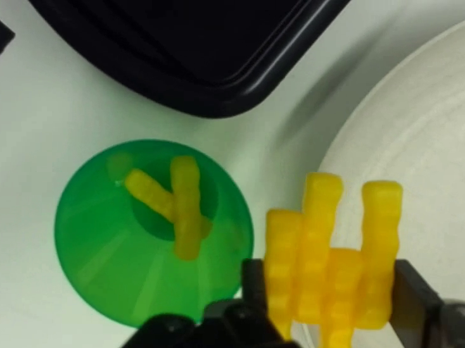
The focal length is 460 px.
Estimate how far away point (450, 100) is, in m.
0.24
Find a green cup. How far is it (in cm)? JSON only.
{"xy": [131, 279], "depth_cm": 21.0}
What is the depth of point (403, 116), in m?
0.24
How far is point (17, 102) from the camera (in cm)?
24.4
